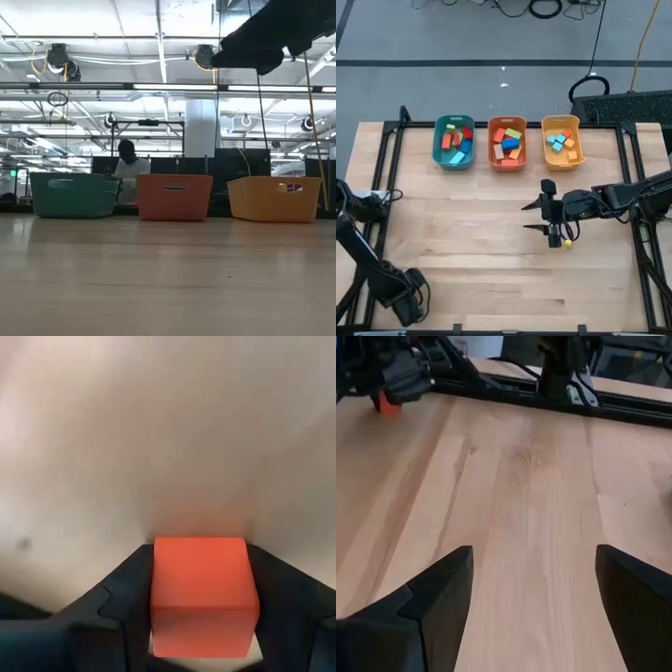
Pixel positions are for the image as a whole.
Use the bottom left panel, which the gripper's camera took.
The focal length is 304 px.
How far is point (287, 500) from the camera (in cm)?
8.3
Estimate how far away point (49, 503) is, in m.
0.09
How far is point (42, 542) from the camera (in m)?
0.10
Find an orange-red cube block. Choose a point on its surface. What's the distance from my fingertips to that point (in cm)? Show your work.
Where the fingertips would meet: pixel (194, 560), depth ≈ 11.0 cm
Orange-red cube block: pixel (201, 587), depth ≈ 8.3 cm
Forward = object depth - fingertip depth = 8.3 - 11.0 = -2.7 cm
Right of the fingertips ≈ 0.0 cm
Down from the fingertips ≈ 0.3 cm
Total distance = sqrt(forward^2 + right^2 + down^2) = sqrt((-2.7)^2 + 0.0^2 + 0.3^2) = 2.7 cm
